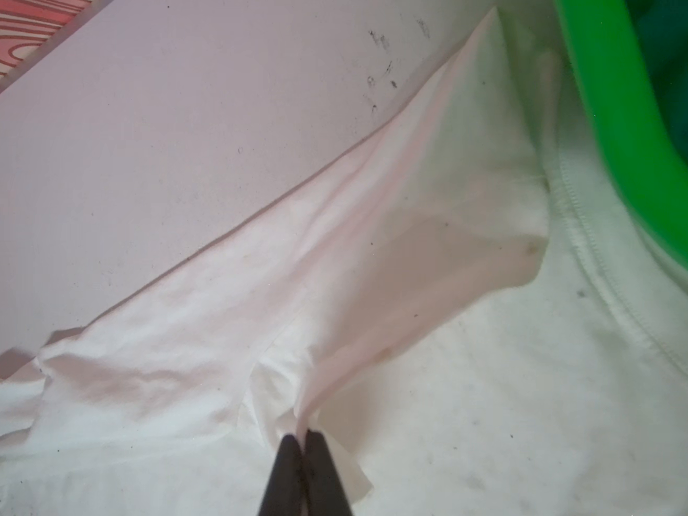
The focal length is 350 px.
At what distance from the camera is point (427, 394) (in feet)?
0.71

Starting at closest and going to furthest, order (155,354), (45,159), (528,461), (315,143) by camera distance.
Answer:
1. (528,461)
2. (315,143)
3. (155,354)
4. (45,159)

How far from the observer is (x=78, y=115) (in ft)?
0.99

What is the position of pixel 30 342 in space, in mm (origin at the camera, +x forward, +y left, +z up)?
(312, 311, -79)

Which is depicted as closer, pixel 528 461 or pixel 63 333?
pixel 528 461

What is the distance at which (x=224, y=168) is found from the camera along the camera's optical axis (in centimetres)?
25.6

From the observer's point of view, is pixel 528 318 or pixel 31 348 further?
pixel 31 348

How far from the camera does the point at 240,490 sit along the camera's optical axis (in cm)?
24.8

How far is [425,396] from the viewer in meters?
0.22

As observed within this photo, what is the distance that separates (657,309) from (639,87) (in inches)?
4.76

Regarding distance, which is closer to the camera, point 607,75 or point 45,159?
point 607,75

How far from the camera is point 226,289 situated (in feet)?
0.83

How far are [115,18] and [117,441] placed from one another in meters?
0.35

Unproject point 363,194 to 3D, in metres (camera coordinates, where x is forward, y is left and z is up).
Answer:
(0.222, -0.010, 0.037)

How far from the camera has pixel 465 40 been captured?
0.700ft

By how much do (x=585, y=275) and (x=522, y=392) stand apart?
0.07 meters

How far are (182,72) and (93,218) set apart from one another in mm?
146

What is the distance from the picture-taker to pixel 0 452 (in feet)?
1.02

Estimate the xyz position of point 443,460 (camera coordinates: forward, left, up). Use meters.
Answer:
(0.213, -0.055, -0.109)

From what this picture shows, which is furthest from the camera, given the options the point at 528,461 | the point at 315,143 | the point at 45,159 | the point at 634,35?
the point at 45,159

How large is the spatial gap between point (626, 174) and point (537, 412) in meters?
0.13

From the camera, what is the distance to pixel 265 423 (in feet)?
0.78

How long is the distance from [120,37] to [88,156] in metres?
0.10
